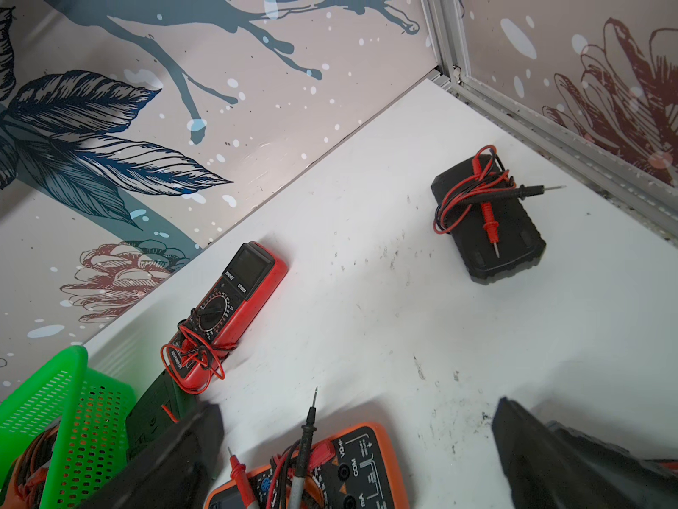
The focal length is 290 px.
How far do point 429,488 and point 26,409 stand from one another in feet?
1.823

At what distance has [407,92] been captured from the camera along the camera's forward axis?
50.9 centimetres

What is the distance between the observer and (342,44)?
0.458 m

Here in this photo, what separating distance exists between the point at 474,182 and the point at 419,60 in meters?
0.343

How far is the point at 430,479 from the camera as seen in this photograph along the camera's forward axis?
0.723ft

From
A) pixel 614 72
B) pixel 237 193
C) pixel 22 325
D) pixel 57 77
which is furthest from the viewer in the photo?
pixel 22 325

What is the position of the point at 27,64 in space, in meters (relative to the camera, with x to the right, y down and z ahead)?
(-0.394, -0.225, 0.383)

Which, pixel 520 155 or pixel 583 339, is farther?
pixel 520 155

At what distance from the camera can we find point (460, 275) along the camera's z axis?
282mm

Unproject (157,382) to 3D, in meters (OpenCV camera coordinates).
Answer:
(-0.242, 0.159, 0.398)

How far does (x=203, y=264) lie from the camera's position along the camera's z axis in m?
0.536

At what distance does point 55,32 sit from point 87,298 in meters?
0.451

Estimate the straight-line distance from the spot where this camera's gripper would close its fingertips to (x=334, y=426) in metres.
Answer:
0.212

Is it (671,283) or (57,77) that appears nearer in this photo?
(671,283)

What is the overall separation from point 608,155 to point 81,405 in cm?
67.4

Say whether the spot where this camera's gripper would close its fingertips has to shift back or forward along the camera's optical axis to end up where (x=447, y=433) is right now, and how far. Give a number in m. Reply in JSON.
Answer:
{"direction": "forward", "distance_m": 0.133}

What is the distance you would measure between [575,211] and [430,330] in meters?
0.170

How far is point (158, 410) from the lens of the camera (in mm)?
367

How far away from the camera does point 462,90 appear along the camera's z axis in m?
0.437

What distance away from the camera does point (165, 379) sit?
0.391 metres

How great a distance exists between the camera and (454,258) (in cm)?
29.4

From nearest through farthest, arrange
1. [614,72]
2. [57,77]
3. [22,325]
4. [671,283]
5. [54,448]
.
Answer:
[671,283]
[614,72]
[54,448]
[57,77]
[22,325]

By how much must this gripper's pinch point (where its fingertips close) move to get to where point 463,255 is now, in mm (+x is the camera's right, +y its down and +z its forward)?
(111, -49, 165)

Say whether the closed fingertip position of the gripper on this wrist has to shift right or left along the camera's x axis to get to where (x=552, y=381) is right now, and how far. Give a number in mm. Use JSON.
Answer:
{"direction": "right", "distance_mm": 157}

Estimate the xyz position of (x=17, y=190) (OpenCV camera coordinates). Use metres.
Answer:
(-0.495, -0.092, 0.469)

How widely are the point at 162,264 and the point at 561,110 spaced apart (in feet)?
2.366

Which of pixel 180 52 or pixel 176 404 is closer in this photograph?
pixel 176 404
